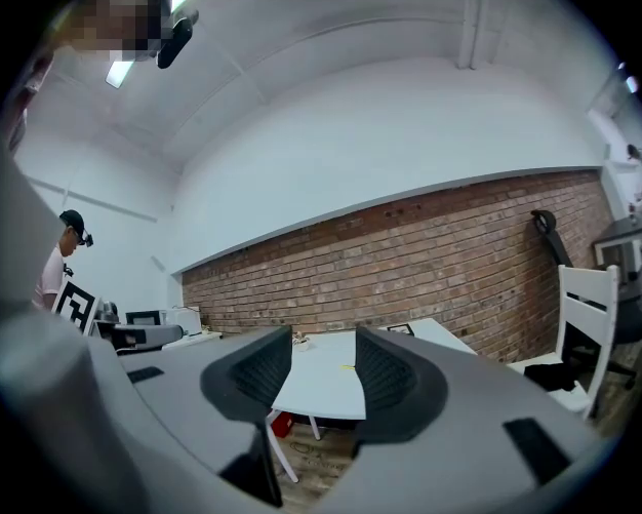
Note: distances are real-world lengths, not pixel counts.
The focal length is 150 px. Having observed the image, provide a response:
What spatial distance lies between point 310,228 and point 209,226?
3.149 feet

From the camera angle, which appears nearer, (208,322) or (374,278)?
(374,278)

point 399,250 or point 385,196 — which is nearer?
point 385,196

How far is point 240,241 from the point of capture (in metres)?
1.035

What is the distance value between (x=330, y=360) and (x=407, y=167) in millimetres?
1005

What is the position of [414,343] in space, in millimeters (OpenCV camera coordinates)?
(46, 43, 63)

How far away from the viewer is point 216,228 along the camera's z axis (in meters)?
1.166

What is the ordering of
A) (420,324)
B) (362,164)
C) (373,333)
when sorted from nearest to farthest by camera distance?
(373,333), (420,324), (362,164)

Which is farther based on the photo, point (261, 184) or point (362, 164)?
point (261, 184)

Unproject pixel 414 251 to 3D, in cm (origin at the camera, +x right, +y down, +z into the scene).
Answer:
(51.7, -2.7, 77.1)

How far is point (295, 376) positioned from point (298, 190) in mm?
949

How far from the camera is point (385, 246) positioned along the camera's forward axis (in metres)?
0.833

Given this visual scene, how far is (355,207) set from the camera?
821 mm

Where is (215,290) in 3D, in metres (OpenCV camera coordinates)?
(-0.982, 0.319, 1.273)

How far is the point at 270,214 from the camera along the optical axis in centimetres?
97.0

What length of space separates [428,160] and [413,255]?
0.550 metres

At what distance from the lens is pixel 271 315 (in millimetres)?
1028

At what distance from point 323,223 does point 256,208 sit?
48.7 cm

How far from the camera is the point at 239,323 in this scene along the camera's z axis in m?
1.122

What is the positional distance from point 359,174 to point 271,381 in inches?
36.70

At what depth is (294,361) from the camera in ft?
1.847

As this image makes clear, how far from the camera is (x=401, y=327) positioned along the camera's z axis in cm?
65.7

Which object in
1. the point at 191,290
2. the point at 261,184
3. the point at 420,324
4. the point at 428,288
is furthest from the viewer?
the point at 191,290
